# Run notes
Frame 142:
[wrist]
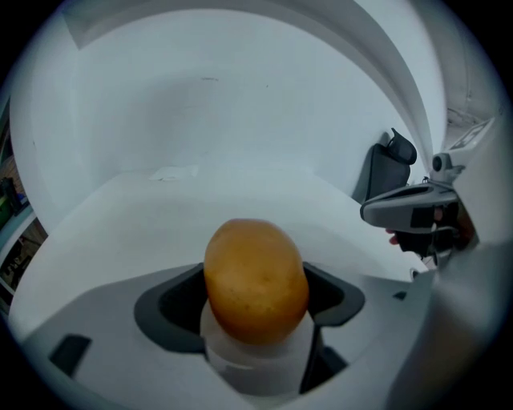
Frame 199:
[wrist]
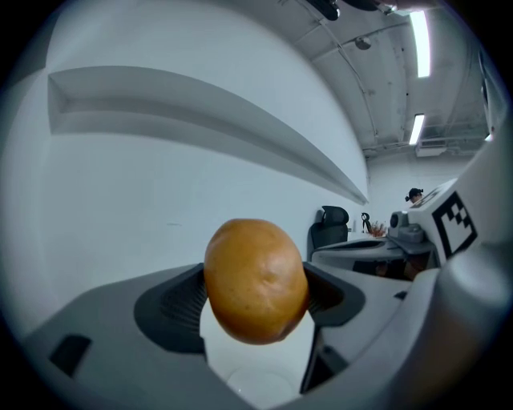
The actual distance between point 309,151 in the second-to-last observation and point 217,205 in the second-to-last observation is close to 43.3 cm.
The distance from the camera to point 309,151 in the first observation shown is 45.0 cm.
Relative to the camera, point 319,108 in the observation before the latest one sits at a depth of 35.5 cm.
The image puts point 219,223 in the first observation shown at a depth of 18.4 cm.
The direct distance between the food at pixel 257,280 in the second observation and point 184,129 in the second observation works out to 51.3 cm.
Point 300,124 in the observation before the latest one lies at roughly 38.0 cm from the camera.
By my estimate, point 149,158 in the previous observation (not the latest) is 31.1 cm from the camera.
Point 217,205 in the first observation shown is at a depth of 22.2 cm.
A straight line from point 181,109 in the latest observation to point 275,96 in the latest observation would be 39.2 cm long.
